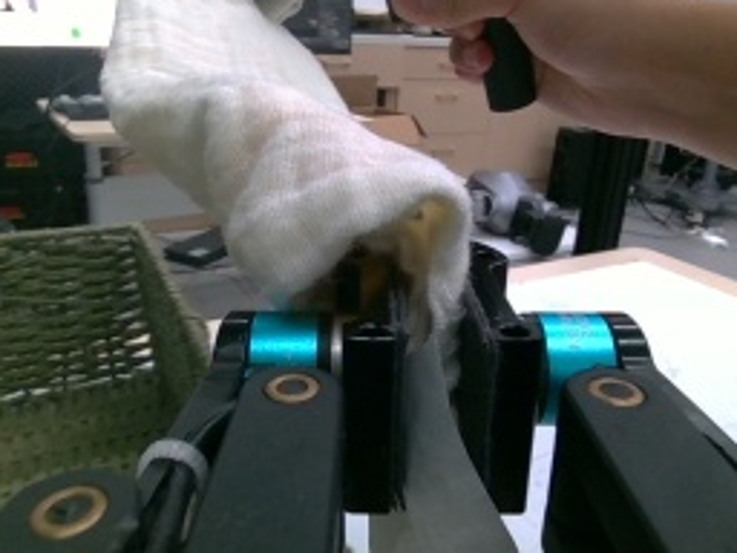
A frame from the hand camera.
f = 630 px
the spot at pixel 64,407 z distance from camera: 41 cm
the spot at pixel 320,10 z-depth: 194 cm
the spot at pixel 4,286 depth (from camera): 39 cm
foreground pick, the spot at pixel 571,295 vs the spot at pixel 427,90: the spot at pixel 571,295
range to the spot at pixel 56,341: 41 cm
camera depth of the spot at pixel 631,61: 24 cm
